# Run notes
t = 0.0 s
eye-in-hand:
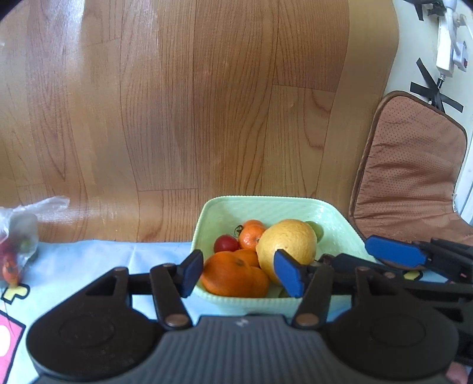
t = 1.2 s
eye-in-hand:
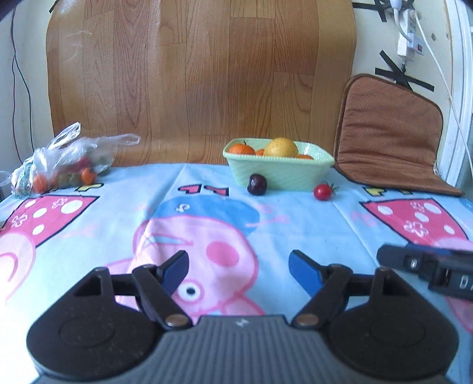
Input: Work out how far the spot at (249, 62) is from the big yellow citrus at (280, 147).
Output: approx. 20.0cm
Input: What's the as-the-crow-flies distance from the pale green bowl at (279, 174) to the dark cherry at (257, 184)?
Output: approx. 3.9cm
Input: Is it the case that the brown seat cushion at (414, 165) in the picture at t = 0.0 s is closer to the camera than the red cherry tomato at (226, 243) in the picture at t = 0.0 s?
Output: no
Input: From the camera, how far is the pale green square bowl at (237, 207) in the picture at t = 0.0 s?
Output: approx. 29.3cm
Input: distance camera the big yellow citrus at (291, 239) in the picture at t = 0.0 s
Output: approx. 18.9cm
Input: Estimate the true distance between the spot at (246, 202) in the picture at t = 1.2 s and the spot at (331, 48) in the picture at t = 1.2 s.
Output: approx. 36.9cm
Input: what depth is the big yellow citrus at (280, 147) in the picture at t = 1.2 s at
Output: approx. 33.5cm
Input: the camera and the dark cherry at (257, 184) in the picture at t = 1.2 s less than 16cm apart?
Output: no
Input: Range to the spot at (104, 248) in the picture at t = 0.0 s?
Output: approx. 24.6cm
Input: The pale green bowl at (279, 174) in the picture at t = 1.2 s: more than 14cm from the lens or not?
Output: yes
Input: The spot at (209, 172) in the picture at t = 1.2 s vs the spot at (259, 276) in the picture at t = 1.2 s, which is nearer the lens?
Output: the spot at (259, 276) in the picture at t = 1.2 s
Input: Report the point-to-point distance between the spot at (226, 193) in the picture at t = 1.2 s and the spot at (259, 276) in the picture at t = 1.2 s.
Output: approx. 16.1cm
